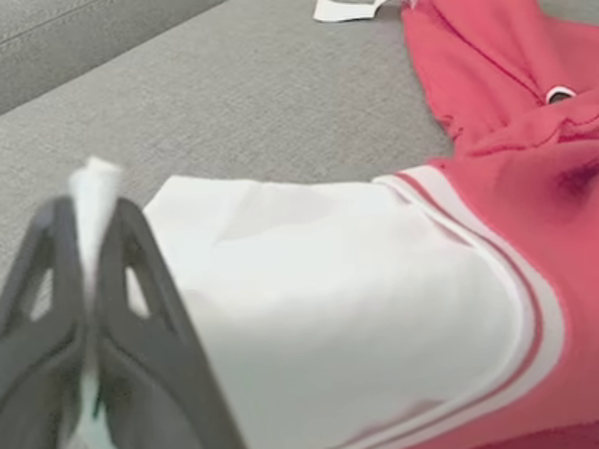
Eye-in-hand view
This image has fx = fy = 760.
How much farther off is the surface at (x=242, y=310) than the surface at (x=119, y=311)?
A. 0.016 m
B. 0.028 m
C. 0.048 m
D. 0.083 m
C
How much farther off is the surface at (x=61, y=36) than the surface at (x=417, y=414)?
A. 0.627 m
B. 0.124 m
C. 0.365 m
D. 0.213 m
C
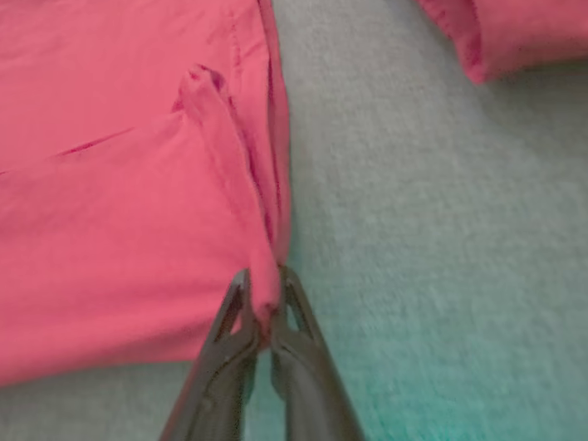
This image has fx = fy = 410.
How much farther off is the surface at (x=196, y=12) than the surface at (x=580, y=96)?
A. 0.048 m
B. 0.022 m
A
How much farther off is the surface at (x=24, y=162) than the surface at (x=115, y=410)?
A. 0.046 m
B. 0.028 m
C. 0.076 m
A
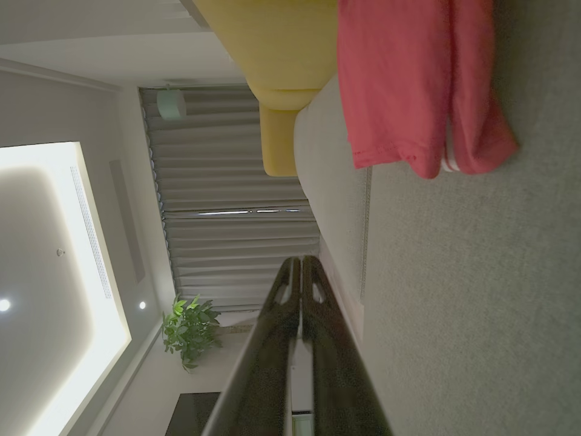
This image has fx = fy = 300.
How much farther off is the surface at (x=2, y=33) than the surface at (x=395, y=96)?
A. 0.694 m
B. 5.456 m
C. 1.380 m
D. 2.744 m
C
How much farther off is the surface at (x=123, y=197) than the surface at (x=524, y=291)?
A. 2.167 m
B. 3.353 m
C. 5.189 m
B
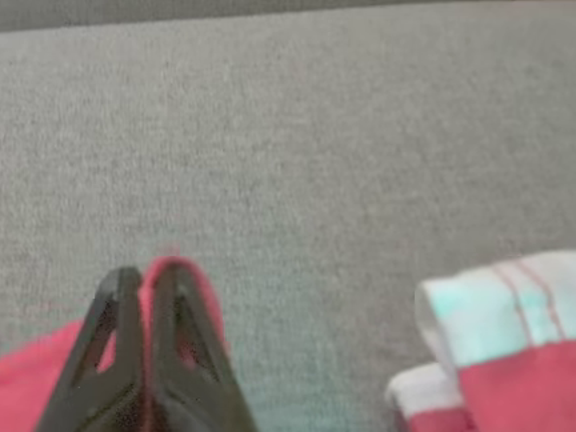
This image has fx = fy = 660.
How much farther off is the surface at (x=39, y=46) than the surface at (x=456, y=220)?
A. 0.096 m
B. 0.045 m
B
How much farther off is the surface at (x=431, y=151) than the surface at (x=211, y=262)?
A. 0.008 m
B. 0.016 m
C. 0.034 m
C
